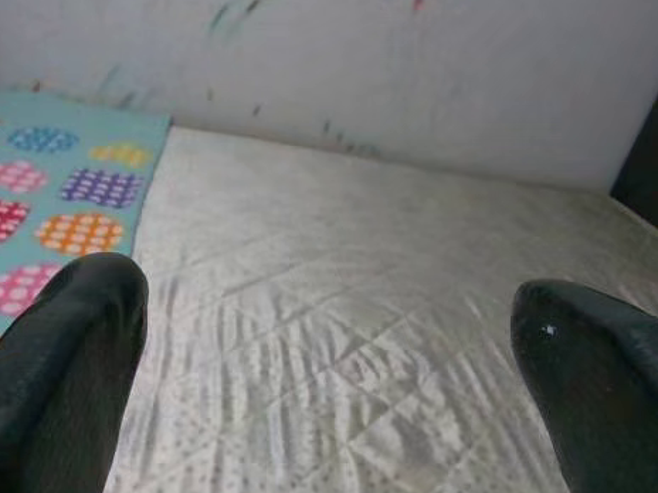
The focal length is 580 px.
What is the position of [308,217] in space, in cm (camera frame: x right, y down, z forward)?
(-4.0, -5.5, 109.6)

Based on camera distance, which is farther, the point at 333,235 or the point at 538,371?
the point at 333,235

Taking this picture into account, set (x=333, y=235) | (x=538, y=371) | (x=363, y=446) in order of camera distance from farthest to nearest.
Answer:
(x=333, y=235)
(x=363, y=446)
(x=538, y=371)

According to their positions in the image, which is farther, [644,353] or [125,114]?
[125,114]

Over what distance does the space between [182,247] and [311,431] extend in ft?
1.31

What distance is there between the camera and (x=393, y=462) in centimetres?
61.4

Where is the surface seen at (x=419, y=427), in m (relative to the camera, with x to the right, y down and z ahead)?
(0.104, 0.210, 0.671)

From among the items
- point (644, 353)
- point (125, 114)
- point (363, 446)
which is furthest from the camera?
point (125, 114)

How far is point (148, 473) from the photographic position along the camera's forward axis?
529 millimetres

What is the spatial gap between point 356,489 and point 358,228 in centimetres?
60.0

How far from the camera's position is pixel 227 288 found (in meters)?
0.83

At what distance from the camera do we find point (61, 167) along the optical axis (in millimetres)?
1019

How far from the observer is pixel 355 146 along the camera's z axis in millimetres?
1501

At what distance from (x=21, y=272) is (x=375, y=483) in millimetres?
526

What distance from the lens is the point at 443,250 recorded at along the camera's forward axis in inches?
43.71

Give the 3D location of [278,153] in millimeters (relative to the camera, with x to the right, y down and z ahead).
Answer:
(-120, -220, 1360)

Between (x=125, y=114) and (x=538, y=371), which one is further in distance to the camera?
(x=125, y=114)

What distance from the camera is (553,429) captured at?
0.09 m

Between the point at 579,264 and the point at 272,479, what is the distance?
88.3cm

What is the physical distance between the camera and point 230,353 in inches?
27.76

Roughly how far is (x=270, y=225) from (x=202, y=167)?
0.25 metres

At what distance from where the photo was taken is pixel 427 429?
2.206 feet

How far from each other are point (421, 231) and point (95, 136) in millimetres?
702
